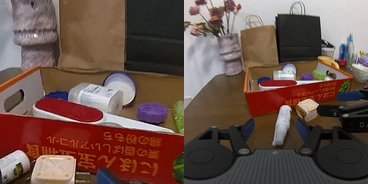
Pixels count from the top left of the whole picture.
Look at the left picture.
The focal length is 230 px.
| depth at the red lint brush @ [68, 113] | 34.5 cm |
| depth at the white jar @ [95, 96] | 37.5 cm |
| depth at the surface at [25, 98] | 40.4 cm |
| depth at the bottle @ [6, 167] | 22.1 cm |
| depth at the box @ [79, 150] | 23.8 cm |
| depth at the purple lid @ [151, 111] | 37.1 cm |
